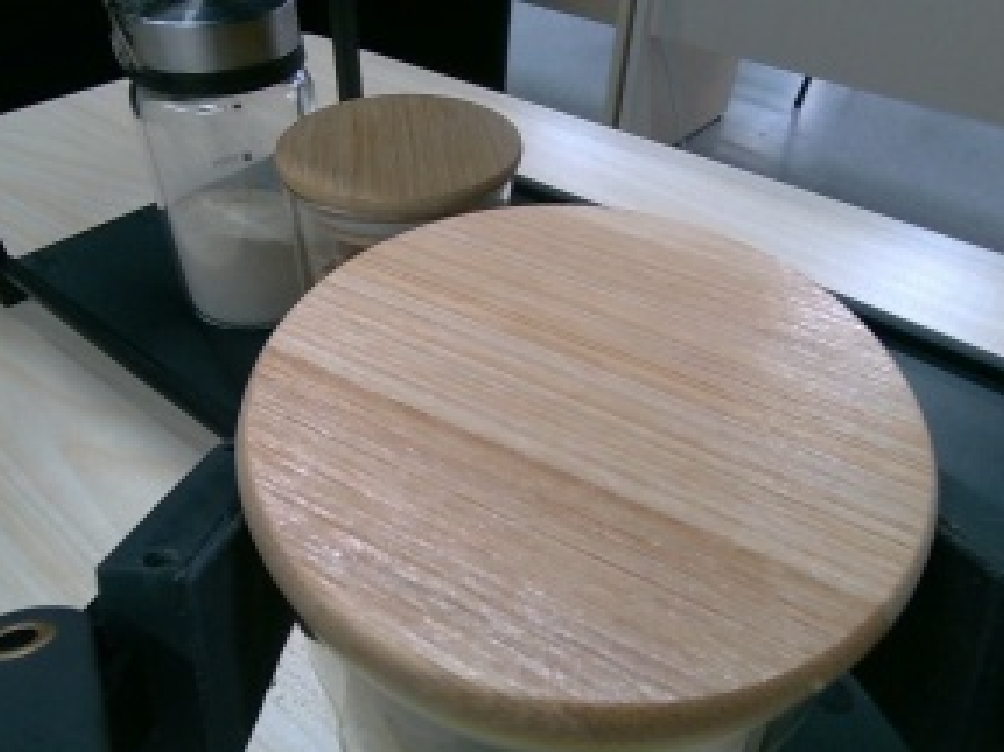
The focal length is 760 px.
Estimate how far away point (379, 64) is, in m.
0.508
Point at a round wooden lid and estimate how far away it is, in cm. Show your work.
Position in the image: (582, 456)
Endpoints: (243, 479), (935, 479)
Apparent size = 935 - 243 = 692 px
Actual size ≈ 5.4 cm
Distance = focal length · actual size / apparent size = 760 · 5.4 / 692 = 5.9 cm
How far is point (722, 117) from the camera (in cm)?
223.5
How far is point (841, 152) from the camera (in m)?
2.095
